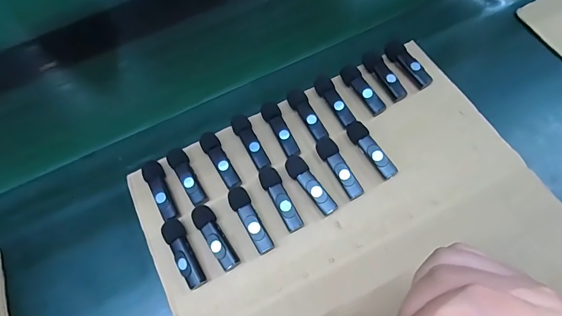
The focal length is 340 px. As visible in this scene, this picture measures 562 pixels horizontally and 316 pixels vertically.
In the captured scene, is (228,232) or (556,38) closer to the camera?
(228,232)

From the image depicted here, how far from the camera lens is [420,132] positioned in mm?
349

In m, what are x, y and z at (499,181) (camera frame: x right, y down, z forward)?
(0.203, 0.021, 0.318)

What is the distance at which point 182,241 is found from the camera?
304 mm

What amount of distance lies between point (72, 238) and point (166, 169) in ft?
0.412

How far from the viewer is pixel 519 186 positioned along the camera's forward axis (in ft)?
1.030

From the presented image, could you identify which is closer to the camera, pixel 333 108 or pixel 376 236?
pixel 376 236

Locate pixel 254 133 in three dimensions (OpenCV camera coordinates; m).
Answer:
(-0.027, -0.025, 0.347)

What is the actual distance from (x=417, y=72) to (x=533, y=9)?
471 mm

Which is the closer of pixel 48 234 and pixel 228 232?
pixel 228 232

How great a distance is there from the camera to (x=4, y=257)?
34.5cm

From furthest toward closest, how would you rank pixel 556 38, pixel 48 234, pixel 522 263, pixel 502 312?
pixel 556 38, pixel 48 234, pixel 522 263, pixel 502 312

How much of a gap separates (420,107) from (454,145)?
0.052 meters

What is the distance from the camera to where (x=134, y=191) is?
0.343 meters

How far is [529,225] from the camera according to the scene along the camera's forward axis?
30.2cm

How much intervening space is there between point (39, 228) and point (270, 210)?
0.243 meters

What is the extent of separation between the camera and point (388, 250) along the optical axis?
300 millimetres

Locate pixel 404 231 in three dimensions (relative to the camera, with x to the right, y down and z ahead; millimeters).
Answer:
(111, 66, 307)

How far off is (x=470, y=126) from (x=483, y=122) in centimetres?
1.3

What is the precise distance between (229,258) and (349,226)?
11.2 centimetres

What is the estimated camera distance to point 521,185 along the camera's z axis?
0.314 meters

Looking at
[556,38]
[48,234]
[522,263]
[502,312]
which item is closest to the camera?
[502,312]

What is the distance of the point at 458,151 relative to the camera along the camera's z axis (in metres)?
0.335
